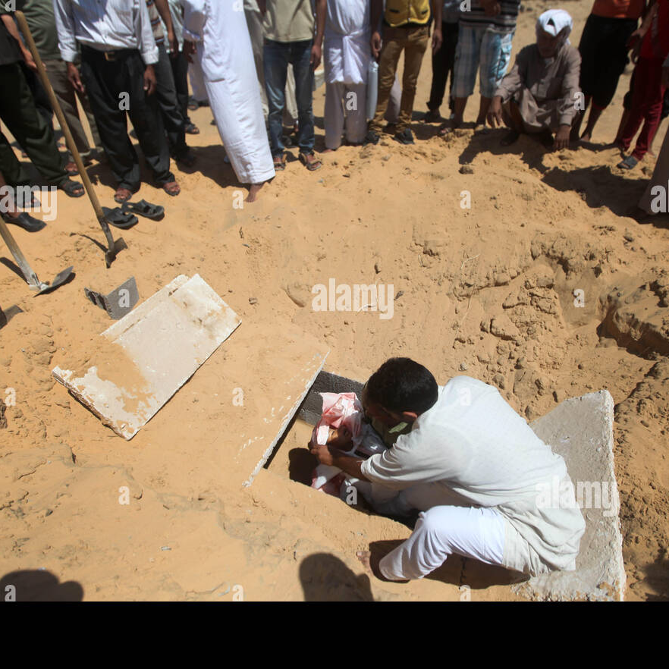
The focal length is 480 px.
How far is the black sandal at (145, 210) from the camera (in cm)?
396.7
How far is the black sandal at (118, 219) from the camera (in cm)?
381.2
